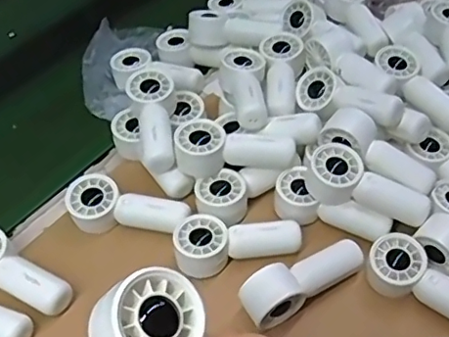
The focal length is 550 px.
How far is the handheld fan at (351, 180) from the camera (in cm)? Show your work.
Endpoints: (307, 167), (430, 199)
Physical size ≈ 11.4 cm
Apparent size = √((430 - 307)² + (199 - 167)²) = 127 px
Depth = focal length × physical size / apparent size = 550 × 11.4 / 127 = 49.4 cm
